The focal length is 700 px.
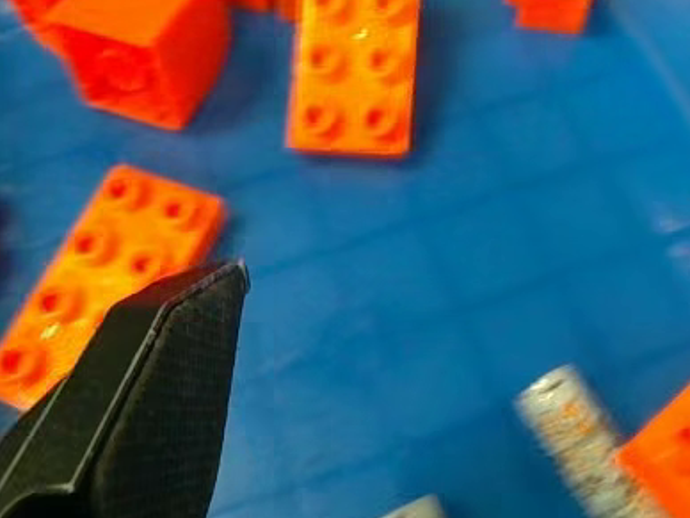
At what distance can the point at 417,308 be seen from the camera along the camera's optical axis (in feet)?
0.570

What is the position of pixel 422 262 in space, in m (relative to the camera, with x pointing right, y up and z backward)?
(0.020, -0.001, -0.179)

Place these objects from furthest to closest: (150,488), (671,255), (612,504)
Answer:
(671,255), (612,504), (150,488)

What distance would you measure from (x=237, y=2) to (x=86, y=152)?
0.066 m

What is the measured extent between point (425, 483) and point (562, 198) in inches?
3.25

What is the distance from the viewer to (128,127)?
20.0cm

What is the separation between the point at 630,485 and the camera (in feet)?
0.467

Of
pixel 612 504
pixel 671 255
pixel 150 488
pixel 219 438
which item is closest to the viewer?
pixel 150 488

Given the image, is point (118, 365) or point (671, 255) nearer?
point (118, 365)

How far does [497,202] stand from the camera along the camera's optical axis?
185mm

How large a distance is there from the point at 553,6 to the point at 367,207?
0.084 m

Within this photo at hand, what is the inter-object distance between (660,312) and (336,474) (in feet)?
0.287

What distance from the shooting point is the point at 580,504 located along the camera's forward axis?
0.495ft

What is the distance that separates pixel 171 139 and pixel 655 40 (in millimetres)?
143

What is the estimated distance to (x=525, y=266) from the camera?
0.177m

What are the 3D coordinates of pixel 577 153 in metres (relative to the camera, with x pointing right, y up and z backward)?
(0.065, 0.029, -0.190)

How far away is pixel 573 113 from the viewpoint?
0.196 m

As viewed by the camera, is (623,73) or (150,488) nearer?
(150,488)

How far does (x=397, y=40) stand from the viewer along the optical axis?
0.193m

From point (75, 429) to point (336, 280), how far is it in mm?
117

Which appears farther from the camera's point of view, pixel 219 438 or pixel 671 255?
pixel 671 255

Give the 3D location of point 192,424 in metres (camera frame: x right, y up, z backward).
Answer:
(-0.017, -0.019, -0.080)

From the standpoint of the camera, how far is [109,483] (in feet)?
0.203
